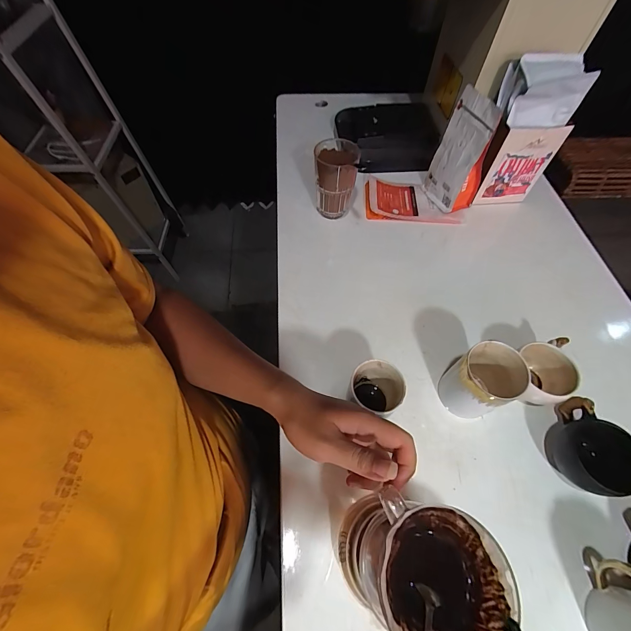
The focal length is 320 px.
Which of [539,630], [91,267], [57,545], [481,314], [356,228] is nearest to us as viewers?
[57,545]

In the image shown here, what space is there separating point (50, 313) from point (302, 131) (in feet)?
2.741

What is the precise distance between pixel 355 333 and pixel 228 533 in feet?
1.009

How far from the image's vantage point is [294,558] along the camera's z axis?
1.186ft

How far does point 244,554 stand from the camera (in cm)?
51.1

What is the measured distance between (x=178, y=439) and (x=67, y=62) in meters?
1.436

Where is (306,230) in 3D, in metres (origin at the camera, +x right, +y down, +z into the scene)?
(-0.017, -0.169, 0.629)

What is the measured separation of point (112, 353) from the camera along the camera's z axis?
0.671ft

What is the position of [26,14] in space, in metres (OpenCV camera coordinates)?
(-0.867, -0.903, 0.946)

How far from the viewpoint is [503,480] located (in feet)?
1.317

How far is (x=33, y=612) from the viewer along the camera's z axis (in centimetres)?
15.7

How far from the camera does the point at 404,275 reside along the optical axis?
0.540 metres

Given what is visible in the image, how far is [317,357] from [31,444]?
361mm

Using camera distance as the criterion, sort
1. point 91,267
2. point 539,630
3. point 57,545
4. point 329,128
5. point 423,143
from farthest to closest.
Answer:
point 329,128 > point 423,143 > point 539,630 > point 91,267 > point 57,545

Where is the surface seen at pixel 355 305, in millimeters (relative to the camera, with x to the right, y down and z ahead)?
(67, -17, 522)

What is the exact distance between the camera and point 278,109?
0.872m

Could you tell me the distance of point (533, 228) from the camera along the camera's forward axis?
1.924 ft

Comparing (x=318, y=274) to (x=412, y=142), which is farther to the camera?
(x=412, y=142)

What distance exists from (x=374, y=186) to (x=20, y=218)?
59.9 cm

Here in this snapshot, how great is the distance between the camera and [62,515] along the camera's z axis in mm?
169

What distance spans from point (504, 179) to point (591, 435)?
1.521 ft

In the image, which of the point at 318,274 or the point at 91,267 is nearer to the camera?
the point at 91,267

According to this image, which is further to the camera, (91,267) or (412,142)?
(412,142)
